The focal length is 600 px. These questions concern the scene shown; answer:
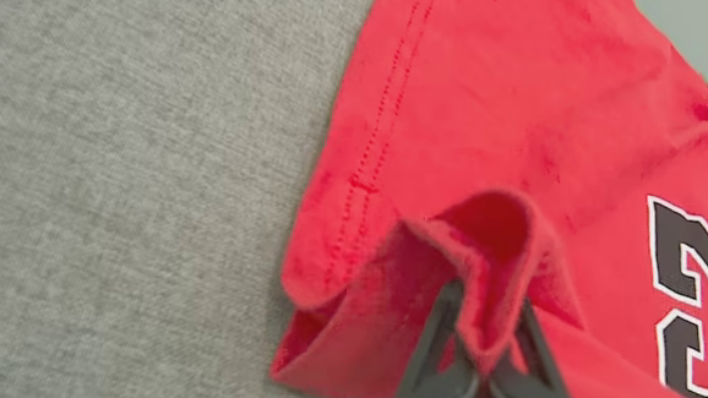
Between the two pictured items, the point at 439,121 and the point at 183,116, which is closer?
the point at 183,116

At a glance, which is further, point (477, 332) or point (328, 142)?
point (328, 142)

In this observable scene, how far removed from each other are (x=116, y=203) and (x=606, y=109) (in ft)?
0.58

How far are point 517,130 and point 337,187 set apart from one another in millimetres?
80

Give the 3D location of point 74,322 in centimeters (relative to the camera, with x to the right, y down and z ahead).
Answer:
(-5.2, 2.4, 12.0)

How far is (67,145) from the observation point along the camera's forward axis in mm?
134

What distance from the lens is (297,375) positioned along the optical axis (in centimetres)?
13.0

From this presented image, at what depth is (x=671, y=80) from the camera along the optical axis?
0.903 feet

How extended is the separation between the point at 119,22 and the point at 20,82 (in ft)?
0.09

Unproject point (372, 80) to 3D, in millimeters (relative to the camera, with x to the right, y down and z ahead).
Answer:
(6, -34, 181)

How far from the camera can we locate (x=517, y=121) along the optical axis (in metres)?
0.21

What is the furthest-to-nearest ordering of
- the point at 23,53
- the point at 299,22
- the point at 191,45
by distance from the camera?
the point at 299,22 → the point at 191,45 → the point at 23,53

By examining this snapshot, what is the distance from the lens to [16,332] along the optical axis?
0.380 feet

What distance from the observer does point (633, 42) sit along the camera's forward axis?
259 mm

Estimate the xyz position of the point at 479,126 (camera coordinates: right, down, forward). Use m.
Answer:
(0.042, -0.024, 0.196)

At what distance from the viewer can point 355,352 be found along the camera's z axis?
0.405ft

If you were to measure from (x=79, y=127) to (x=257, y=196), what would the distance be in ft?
0.13

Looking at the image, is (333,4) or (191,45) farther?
(333,4)

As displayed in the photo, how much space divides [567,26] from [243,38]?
140mm

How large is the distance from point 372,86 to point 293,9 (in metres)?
0.03

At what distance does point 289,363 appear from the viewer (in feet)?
0.43

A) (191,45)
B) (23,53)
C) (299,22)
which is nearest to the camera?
(23,53)

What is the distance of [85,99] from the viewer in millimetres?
140
